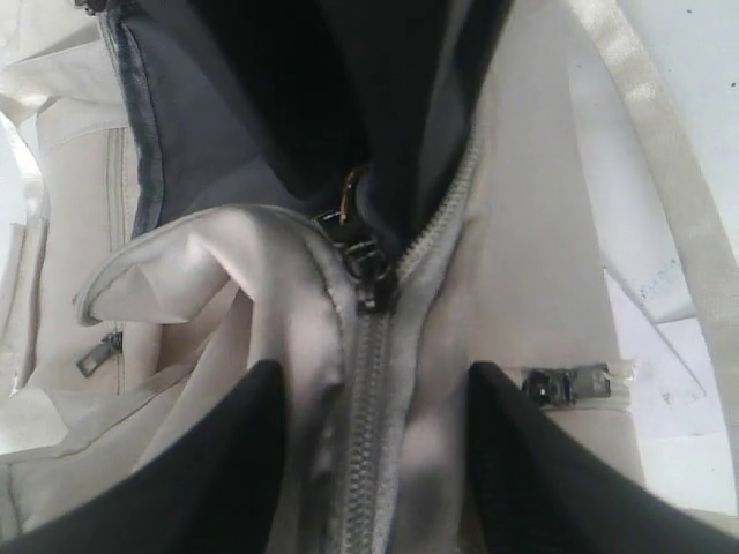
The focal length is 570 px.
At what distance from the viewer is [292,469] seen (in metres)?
0.104

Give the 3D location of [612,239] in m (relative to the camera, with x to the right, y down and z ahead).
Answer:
(0.109, -0.005, 0.254)

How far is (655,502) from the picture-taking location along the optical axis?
7.0 cm

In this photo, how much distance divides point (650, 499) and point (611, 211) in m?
0.206

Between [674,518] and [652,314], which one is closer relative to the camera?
[674,518]

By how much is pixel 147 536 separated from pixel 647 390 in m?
0.226

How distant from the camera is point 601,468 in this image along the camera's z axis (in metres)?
0.078

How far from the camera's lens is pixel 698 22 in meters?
0.267

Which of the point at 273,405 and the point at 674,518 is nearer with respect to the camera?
the point at 674,518

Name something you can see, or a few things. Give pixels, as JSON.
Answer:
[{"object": "metal slider", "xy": [372, 283]}]

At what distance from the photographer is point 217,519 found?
7.2 cm

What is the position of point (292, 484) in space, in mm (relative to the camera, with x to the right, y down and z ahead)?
(-14, 42, 104)

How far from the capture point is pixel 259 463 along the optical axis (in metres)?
0.093

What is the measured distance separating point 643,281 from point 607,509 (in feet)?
0.656

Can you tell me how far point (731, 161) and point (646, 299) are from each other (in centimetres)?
7.1

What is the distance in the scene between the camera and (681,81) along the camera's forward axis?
0.264 metres

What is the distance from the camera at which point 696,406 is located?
228mm
